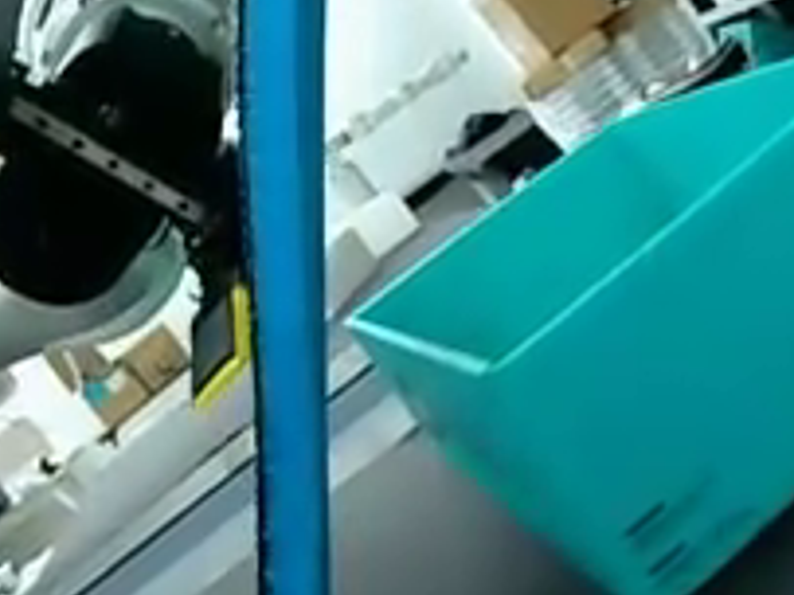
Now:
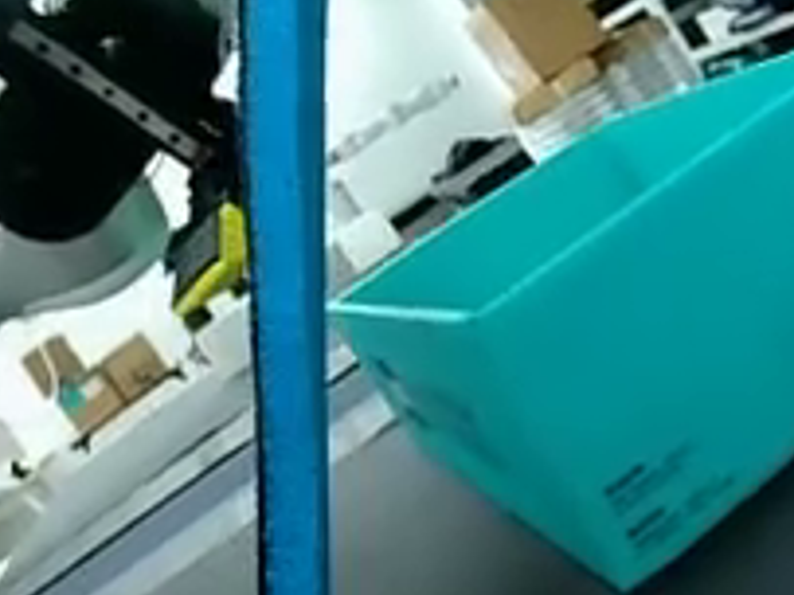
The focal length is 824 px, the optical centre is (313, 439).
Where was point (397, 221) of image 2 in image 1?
[411, 200]
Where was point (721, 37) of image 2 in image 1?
[728, 0]
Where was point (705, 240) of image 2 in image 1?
[722, 274]
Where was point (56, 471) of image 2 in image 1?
[86, 466]
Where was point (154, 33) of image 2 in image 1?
[152, 99]
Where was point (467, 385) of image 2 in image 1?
[488, 427]
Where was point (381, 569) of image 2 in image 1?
[410, 588]
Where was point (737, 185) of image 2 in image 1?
[753, 215]
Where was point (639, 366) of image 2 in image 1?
[658, 404]
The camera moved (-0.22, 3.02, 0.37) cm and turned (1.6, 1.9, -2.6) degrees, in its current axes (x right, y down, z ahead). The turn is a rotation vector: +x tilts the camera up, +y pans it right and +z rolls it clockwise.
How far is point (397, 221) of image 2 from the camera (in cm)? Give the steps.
Same point in image 1: (411, 200)
Lens distortion: too large to triangulate
Depth ~ 438.9 cm
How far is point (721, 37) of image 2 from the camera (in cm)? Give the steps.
Same point in image 1: (728, 0)
Lens distortion: too large to triangulate
Depth ~ 309.4 cm
